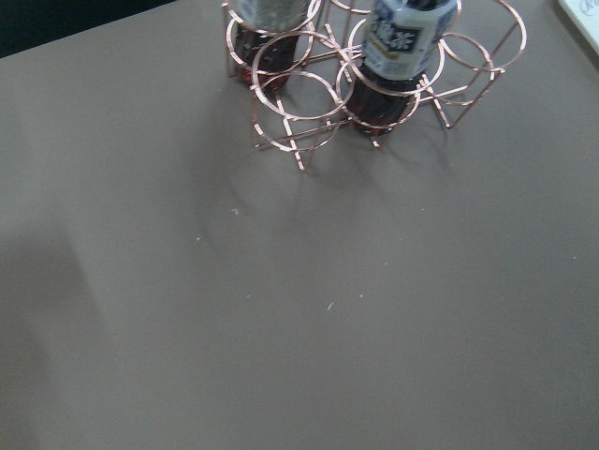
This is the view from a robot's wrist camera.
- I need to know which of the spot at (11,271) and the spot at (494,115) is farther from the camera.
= spot at (494,115)
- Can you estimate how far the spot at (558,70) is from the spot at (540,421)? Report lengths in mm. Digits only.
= 411
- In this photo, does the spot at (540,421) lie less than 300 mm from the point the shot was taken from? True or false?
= false
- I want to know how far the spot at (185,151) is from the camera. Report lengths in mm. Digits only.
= 457
